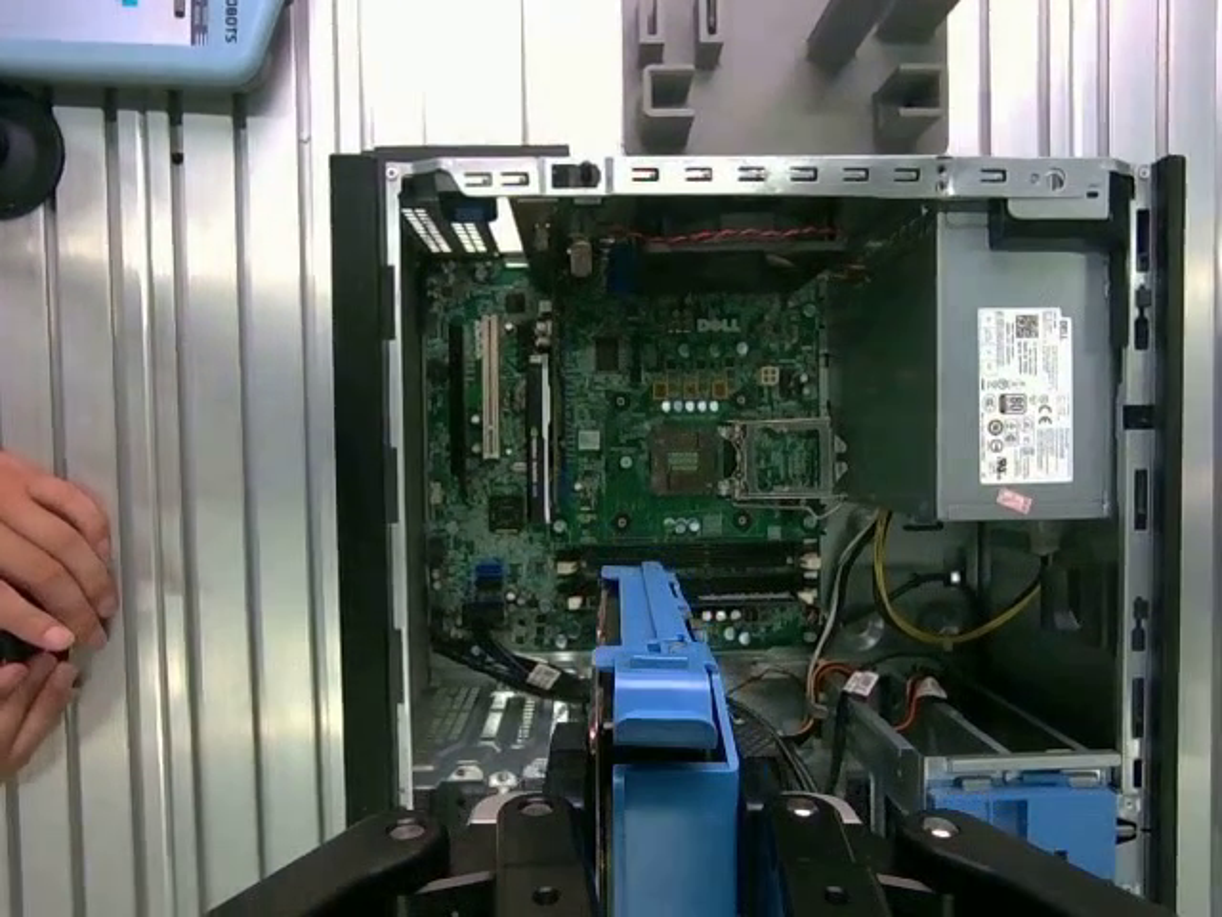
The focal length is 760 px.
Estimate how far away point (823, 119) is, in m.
0.481
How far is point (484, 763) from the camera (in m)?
0.344
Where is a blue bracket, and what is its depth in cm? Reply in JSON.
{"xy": [673, 736], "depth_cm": 13.2}
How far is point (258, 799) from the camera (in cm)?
48.9
